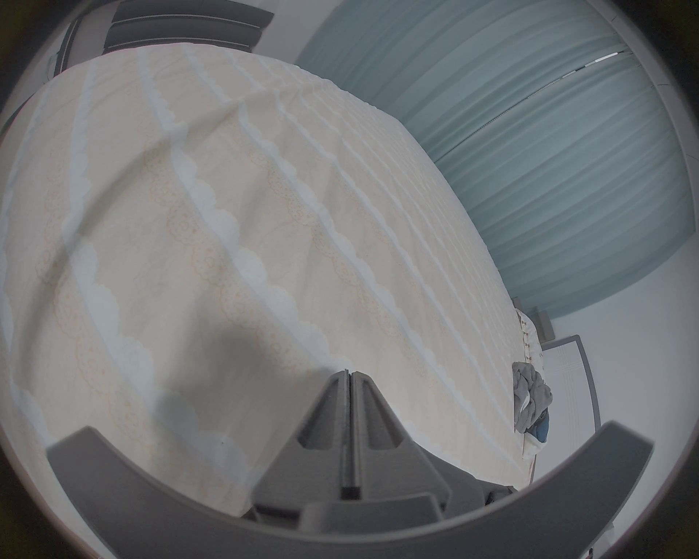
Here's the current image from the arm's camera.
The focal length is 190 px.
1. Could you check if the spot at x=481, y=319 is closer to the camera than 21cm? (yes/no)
no
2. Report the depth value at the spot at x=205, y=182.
9.1cm
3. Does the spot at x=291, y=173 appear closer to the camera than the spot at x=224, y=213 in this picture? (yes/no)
no
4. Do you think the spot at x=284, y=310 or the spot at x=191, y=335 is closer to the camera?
the spot at x=191, y=335
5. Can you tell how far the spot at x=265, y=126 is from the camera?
14.3cm
